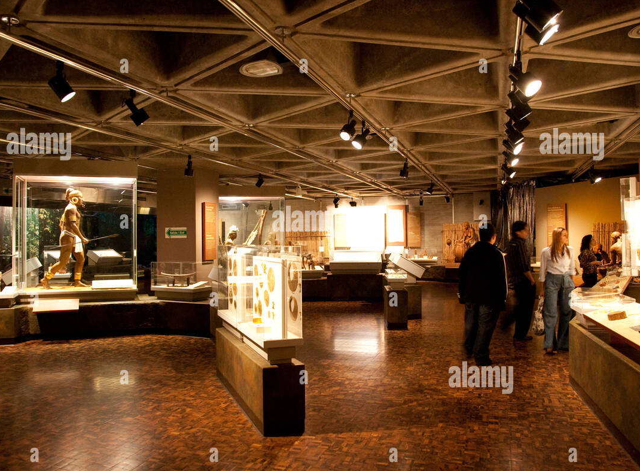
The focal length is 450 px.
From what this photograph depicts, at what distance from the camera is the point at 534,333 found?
7156 millimetres

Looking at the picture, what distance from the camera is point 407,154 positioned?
9.22m

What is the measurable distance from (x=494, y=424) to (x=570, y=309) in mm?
3119

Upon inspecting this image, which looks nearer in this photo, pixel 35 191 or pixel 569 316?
pixel 569 316

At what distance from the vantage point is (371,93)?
5.24m

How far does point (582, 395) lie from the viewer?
4559 millimetres

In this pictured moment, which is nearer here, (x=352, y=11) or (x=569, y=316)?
(x=352, y=11)

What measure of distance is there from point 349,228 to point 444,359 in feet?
39.4

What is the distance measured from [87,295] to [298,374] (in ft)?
19.0

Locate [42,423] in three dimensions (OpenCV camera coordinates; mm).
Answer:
(-2488, 1685, 3929)

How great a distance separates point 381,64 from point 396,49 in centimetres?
21

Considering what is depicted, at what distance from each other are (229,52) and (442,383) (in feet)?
13.4

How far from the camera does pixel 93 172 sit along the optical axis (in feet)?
27.3

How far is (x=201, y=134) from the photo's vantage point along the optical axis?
754 centimetres

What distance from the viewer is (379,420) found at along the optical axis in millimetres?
3996

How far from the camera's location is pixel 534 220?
14.2 metres

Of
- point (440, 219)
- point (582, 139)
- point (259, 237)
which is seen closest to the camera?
point (582, 139)

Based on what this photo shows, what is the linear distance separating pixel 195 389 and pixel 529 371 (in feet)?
13.0

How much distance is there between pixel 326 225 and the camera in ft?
60.0

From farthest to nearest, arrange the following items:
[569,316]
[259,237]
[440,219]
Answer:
[440,219] → [259,237] → [569,316]

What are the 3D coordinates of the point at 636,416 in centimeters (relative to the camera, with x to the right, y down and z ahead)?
(216, 124, 313)

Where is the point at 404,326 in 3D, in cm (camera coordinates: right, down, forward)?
(154, 166, 826)

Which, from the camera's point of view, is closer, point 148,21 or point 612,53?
point 148,21
